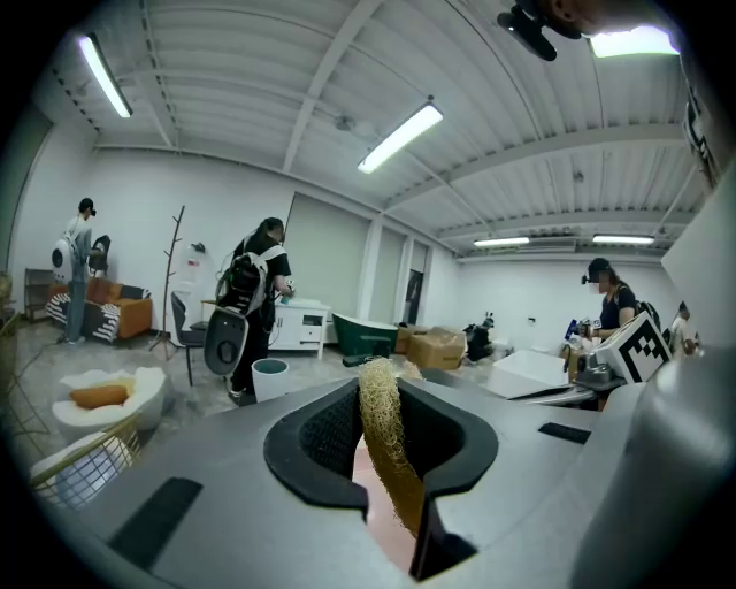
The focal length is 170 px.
Input: Depth of pixel (468, 306) minus depth of pixel (282, 168)?
Output: 2.56m
Input: For this image, determine the depth of pixel (457, 208).
Output: 2.94m
Input: Now find how far pixel (282, 168) is from pixel (373, 213).
Output: 1.86m
Input: Can you measure pixel (457, 208) to pixel (468, 306)?
Output: 2.90m
Input: How much more remote from the camera is pixel (507, 387) than pixel (268, 392)?
Output: 1.04m
Input: From the camera's point of view, is pixel (506, 207) or pixel (373, 213) farther away?
Output: Pixel (373, 213)
Input: What distance separates pixel (506, 207) from pixel (507, 387)?
Output: 2.85m
